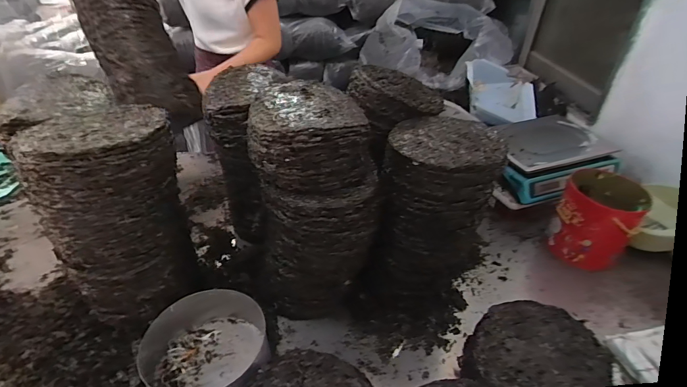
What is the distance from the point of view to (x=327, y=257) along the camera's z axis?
627mm

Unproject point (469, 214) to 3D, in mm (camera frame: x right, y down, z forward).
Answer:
(212, 35, 624)

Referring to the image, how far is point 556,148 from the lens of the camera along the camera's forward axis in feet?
3.826

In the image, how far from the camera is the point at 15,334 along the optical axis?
70.4 cm

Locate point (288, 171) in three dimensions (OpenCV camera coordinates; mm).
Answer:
(-83, -33, 562)

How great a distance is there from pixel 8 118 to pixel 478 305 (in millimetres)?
927

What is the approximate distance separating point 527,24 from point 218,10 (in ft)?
4.872

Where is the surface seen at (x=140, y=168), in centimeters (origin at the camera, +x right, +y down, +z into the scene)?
(-29.9, -3.6, 54.6)

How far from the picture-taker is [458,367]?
672 mm

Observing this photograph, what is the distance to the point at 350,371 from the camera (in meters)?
0.565

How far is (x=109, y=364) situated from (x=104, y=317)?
4.12 inches

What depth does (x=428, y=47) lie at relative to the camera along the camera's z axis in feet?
5.556

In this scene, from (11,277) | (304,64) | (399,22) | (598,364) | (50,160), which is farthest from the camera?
(304,64)

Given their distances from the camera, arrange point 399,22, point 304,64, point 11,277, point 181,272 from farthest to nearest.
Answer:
point 304,64 → point 399,22 → point 11,277 → point 181,272

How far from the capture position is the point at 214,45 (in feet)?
3.967

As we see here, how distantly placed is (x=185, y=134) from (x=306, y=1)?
87.2 centimetres

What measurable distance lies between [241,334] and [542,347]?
538 millimetres

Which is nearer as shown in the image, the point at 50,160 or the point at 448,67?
the point at 50,160

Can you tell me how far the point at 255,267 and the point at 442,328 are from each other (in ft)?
1.375

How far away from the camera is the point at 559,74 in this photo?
5.408ft

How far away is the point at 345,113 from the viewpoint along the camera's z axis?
1.909 feet

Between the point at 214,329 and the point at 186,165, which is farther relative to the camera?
the point at 186,165

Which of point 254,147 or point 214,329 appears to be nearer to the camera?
point 254,147
